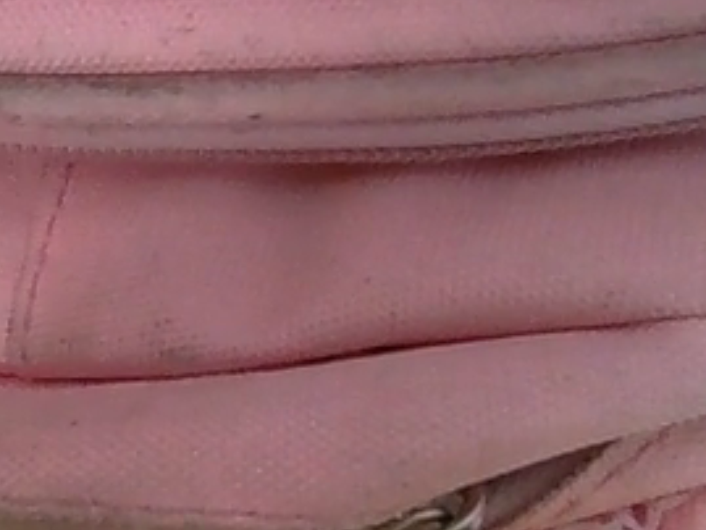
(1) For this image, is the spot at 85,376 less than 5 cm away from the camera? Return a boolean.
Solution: False
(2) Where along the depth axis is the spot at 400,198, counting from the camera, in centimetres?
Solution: Roughly 9.2 cm from the viewpoint.
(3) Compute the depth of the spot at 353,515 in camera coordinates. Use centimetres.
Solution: The camera is 8.9 cm from the spot at 353,515.
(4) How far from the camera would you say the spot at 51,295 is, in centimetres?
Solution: The spot at 51,295 sits about 9.1 cm away.
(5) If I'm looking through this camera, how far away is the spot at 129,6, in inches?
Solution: Somewhere near 3.0 in.
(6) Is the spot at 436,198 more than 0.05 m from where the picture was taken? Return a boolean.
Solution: True
